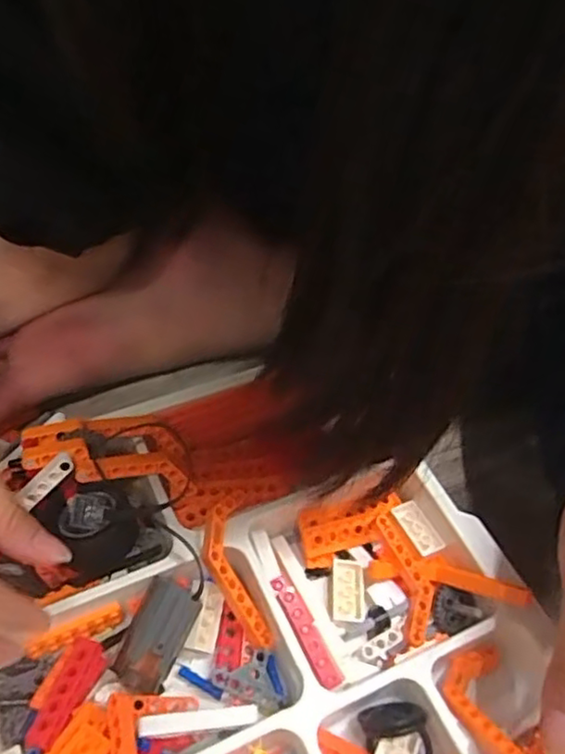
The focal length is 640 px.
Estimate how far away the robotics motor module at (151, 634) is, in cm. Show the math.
Edge pixels: (181, 583), (129, 691)
True size: about 5.7 cm
Apparent size = sqrt((181 - 129)^2 + (691 - 583)^2) = 120 px
Distance from the camera = focal length * true size / apparent size = 640 * 5.7 / 120 = 30.4 cm
